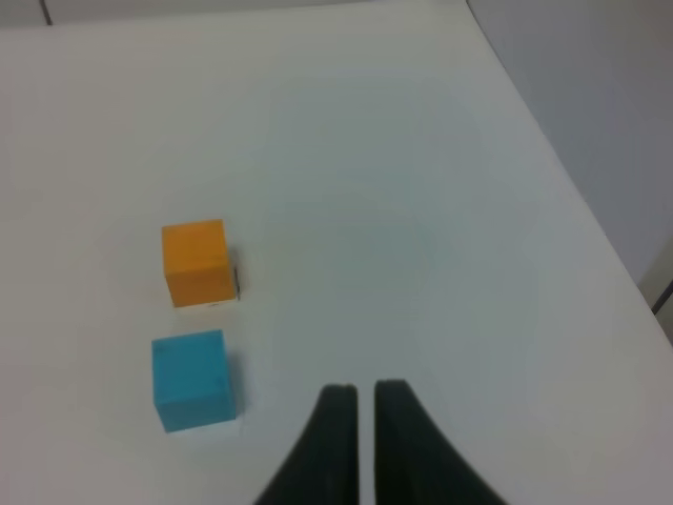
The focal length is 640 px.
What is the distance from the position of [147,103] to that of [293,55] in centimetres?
15.3

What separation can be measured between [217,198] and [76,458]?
0.218 m

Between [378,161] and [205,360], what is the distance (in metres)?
0.247

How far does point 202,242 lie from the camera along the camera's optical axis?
423mm

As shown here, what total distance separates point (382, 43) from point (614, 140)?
0.276m

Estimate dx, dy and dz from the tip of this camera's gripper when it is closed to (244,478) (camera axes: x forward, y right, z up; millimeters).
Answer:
(245, -56, -97)

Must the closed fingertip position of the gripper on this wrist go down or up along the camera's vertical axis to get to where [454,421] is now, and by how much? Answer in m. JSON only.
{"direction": "down", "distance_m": 0.072}

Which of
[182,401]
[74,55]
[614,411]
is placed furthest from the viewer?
[74,55]

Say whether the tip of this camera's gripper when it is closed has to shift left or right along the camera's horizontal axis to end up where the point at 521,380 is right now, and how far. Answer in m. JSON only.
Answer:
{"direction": "right", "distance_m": 0.114}

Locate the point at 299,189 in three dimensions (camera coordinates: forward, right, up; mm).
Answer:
(516, -32, 51)

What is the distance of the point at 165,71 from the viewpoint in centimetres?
60.9

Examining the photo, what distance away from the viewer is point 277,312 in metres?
0.439

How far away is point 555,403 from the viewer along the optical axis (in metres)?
0.403

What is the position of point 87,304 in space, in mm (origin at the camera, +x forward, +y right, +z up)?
(436, -170, -34)

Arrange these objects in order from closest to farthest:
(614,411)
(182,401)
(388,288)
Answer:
(182,401), (614,411), (388,288)

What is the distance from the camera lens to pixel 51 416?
38.5 cm

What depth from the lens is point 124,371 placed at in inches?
15.96

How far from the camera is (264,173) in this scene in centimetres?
52.6

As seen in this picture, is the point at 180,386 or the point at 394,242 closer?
the point at 180,386

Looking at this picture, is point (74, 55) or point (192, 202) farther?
point (74, 55)

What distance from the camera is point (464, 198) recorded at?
51.7 centimetres

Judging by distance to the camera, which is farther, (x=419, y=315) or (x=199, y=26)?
(x=199, y=26)

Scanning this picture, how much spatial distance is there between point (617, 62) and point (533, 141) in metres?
0.121

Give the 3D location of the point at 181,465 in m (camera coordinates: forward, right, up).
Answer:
(0.369, -0.090, -0.121)

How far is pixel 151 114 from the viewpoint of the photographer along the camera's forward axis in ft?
1.861

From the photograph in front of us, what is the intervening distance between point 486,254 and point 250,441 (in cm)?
22.0

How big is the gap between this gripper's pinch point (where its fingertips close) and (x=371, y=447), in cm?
27.4
